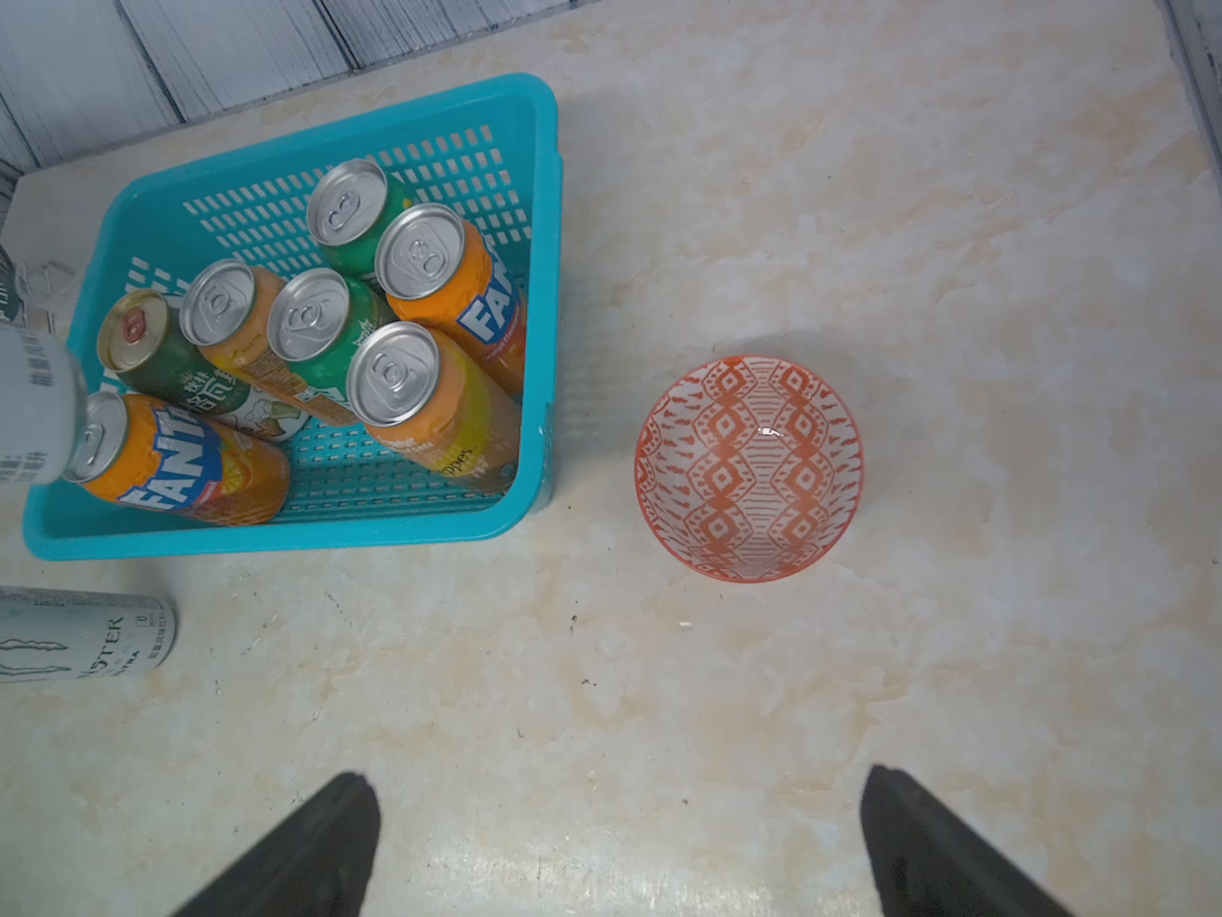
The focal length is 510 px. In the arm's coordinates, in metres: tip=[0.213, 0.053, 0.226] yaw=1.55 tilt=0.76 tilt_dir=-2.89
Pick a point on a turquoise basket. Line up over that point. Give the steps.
Turquoise basket: pixel (466, 141)
Spot straight below the gripper: (718, 681)
Gap right in the picture ≈ -0.141 m
Gap up in the picture ≈ 0.308 m
Picture right, in the arm's axes = (cos(yaw), sin(yaw)) = (cos(1.55), sin(1.55)) = (0.021, 1.000)
Picture up, in the arm's axes = (-sin(yaw), cos(yaw)) = (-1.000, 0.021)
Move = gap right × picture right + gap up × picture up = -0.141 × (0.021, 1.000) + 0.308 × (-1.000, 0.021) = (-0.311, -0.135) m
Goal = tip + move = (0.213, 0.053) + (-0.311, -0.135) = (-0.098, -0.082) m
Length of the move = √((-0.311)² + (-0.135)²) = 0.339 m
Lined up already (within 0.02 m)? 0.339 ≥ 0.02, so no
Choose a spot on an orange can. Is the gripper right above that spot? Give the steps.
Orange can: pixel (155, 456)
Spot straight below the gripper: (718, 681)
Gap right in the picture ≈ -0.316 m
Gap up in the picture ≈ 0.116 m
Picture right, in the arm's axes = (cos(yaw), sin(yaw)) = (cos(1.55), sin(1.55)) = (0.021, 1.000)
Picture up, in the arm's axes = (-sin(yaw), cos(yaw)) = (-1.000, 0.021)
Move = gap right × picture right + gap up × picture up = -0.316 × (0.021, 1.000) + 0.116 × (-1.000, 0.021) = (-0.123, -0.314) m
Goal = tip + move = (0.213, 0.053) + (-0.123, -0.314) = (0.090, -0.261) m
Length of the move = √((-0.123)² + (-0.314)²) = 0.337 m
Lined up (within 0.02 m)? 0.337 ≥ 0.02, so no
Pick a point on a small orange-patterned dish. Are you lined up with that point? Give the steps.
Small orange-patterned dish: pixel (751, 466)
Spot straight below the gripper: (718, 681)
Gap right in the picture ≈ 0.025 m
Gap up in the picture ≈ 0.115 m
Picture right, in the arm's axes = (cos(yaw), sin(yaw)) = (cos(1.55), sin(1.55)) = (0.021, 1.000)
Picture up, in the arm's axes = (-sin(yaw), cos(yaw)) = (-1.000, 0.021)
Move = gap right × picture right + gap up × picture up = 0.025 × (0.021, 1.000) + 0.115 × (-1.000, 0.021) = (-0.114, 0.027) m
Goal = tip + move = (0.213, 0.053) + (-0.114, 0.027) = (0.099, 0.080) m
Length of the move = √((-0.114)² + 0.027²) = 0.117 m
Lined up (within 0.02 m)? 0.117 ≥ 0.02, so no
